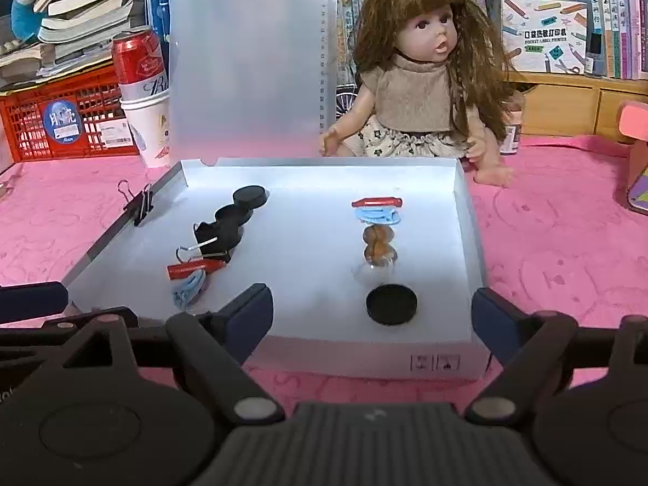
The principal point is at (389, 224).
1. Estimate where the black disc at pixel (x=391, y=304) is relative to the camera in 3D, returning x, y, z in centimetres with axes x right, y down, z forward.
(1.0, 7.3, 25.9)
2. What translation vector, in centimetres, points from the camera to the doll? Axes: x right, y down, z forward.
(5.2, -14.0, 39.1)
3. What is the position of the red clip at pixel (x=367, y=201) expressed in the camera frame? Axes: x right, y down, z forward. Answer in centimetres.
(-0.8, 0.8, 36.9)
